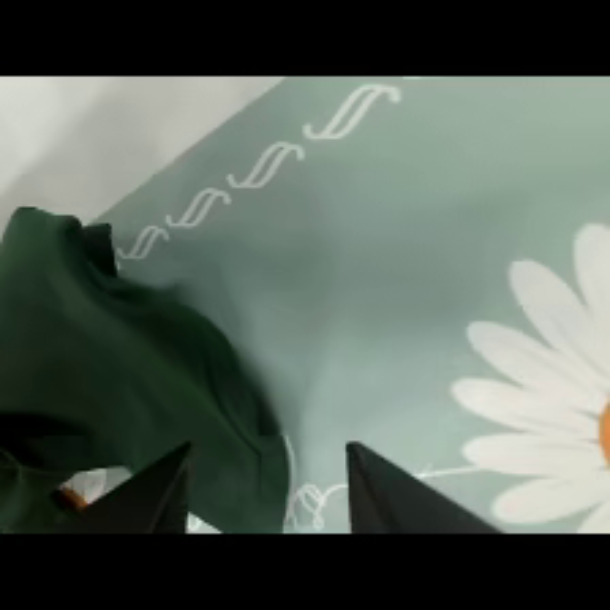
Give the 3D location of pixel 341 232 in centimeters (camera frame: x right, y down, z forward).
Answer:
(2.4, -3.4, 19.9)

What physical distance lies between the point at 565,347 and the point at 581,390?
13mm

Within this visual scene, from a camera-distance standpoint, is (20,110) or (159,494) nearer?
(159,494)

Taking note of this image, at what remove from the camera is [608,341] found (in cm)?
16.4

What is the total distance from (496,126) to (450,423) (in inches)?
3.62

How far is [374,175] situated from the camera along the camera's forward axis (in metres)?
0.18

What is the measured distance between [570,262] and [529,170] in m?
0.03

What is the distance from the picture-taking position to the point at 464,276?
0.18 meters

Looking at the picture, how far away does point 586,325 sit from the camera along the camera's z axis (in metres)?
0.17

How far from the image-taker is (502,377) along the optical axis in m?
0.18

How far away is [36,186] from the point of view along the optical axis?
11.27 inches

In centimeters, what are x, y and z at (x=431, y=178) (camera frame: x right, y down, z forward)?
(4.7, -4.5, 17.5)

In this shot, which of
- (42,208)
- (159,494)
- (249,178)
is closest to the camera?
(159,494)

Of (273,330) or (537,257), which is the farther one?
(273,330)

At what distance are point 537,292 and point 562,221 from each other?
20 millimetres

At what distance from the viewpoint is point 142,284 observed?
10.54 inches

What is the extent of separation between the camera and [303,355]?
0.23 meters

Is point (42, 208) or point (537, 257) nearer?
point (537, 257)

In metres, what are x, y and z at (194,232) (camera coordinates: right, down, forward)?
(-0.027, -0.041, 0.238)

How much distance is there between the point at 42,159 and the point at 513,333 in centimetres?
21.0

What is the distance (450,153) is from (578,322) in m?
0.06

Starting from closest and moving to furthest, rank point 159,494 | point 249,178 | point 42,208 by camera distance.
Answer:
1. point 159,494
2. point 249,178
3. point 42,208

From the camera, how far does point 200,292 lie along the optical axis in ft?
0.82
